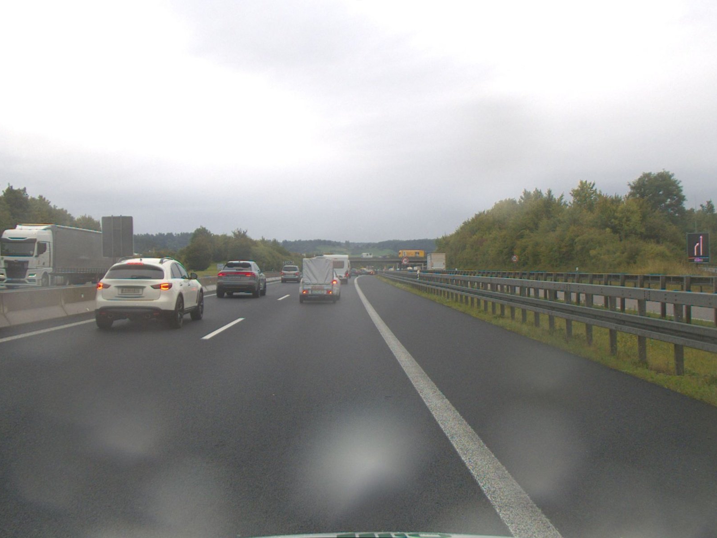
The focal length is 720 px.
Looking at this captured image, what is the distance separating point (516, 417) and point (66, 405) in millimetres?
4824

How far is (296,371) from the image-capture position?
1040 centimetres

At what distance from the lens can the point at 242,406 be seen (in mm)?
7942

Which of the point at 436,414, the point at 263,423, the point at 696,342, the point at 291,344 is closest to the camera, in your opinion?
the point at 263,423

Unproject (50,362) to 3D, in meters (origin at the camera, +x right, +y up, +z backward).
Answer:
(-4.83, -1.39, -11.35)

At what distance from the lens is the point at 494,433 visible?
6.73m

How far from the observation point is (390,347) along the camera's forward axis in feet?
45.1

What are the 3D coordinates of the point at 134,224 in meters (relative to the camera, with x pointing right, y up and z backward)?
(-9.31, 1.77, -29.99)

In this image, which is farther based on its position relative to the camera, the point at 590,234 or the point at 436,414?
the point at 590,234

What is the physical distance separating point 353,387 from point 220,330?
330 inches

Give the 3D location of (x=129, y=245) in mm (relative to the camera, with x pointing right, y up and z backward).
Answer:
(-9527, 952, -30021)

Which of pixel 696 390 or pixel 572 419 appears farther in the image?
pixel 696 390

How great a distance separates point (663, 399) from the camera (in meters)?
8.55

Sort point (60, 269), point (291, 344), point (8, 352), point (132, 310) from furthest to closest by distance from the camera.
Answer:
point (60, 269)
point (132, 310)
point (291, 344)
point (8, 352)

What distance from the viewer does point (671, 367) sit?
468 inches

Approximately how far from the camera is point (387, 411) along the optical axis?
771 centimetres

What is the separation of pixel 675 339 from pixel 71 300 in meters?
16.7

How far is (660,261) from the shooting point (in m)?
51.9

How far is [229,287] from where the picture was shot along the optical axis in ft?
111

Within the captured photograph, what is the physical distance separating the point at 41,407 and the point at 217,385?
236 cm

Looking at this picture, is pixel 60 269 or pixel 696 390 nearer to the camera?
pixel 696 390

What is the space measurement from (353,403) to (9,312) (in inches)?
473

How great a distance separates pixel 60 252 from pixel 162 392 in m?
44.6
